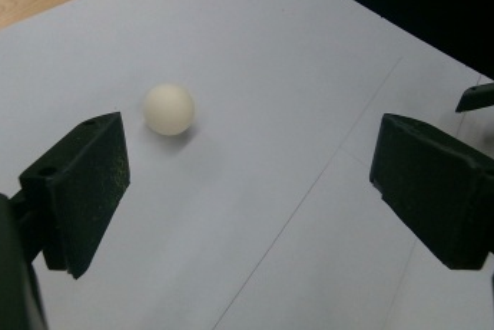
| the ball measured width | 3.7 cm. |
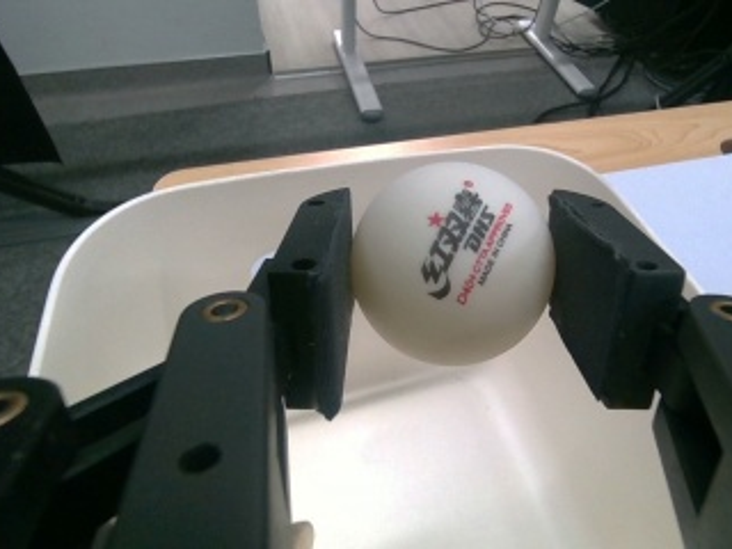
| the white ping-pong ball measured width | 4.2 cm. |
